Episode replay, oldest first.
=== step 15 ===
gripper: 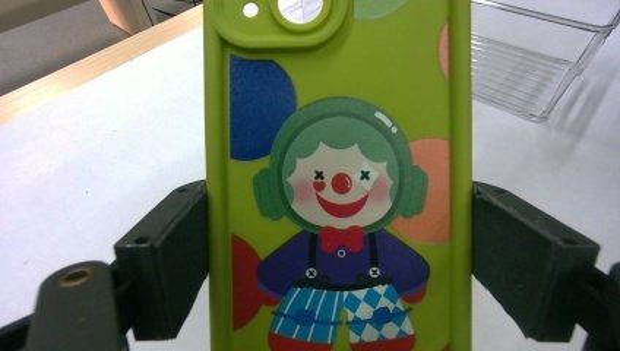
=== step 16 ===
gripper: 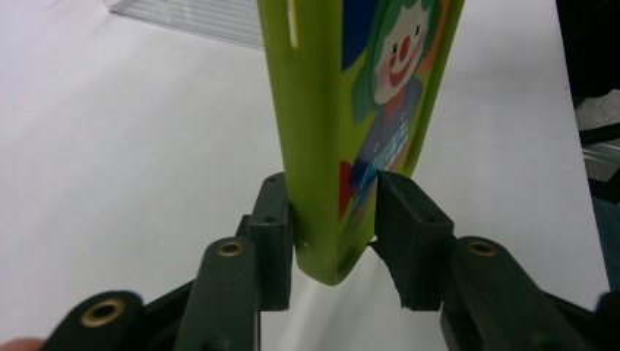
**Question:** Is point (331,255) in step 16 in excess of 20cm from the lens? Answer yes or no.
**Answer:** No.

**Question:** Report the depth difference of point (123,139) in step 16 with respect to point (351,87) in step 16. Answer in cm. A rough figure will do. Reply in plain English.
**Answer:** How much farther point (123,139) in step 16 is than point (351,87) in step 16 from the camera: 13cm.

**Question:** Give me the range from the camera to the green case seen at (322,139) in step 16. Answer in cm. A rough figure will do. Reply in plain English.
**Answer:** The range from the camera to the green case seen at (322,139) in step 16 is 6cm.

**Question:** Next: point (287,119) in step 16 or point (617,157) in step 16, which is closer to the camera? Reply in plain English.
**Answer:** Of point (287,119) in step 16 and point (617,157) in step 16, the shallower in depth is point (287,119) in step 16.

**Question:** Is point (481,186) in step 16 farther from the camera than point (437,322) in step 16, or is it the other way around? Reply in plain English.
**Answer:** Of point (481,186) in step 16 and point (437,322) in step 16, the one with the larger depth is point (481,186) in step 16.

